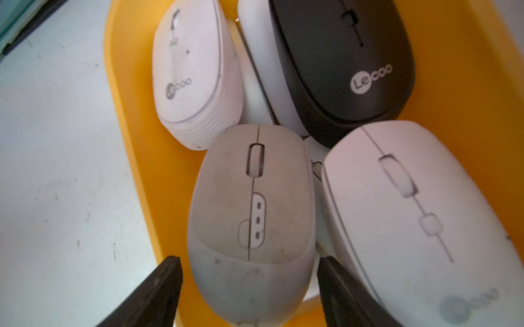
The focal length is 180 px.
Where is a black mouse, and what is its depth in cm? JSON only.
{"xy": [348, 62], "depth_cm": 9.3}
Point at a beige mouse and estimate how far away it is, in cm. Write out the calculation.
Pixel: (252, 212)
Endpoints: (188, 225), (314, 225)
Size in the image = 314 - 188 = 126 px
Physical size ≈ 6.1 cm
Distance = focal length × physical size / size in the image = 180 × 6.1 / 126 = 8.7 cm
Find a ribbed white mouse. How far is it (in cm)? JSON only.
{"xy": [193, 73], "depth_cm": 11.4}
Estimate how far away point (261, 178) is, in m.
0.093
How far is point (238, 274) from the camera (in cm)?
8.0
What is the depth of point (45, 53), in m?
0.241
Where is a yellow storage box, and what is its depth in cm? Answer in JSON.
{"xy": [133, 141], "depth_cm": 11.4}
